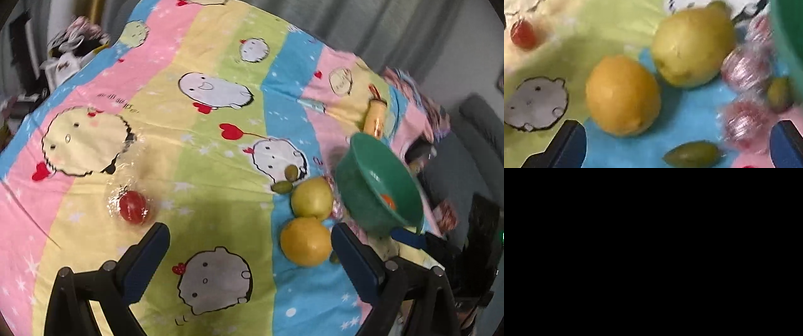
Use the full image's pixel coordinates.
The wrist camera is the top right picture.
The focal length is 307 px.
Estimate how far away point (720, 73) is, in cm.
23.1
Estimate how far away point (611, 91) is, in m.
0.191
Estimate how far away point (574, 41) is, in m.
0.305
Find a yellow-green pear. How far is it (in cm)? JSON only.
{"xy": [692, 47], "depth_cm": 20.5}
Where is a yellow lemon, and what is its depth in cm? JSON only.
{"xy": [623, 95], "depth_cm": 19.0}
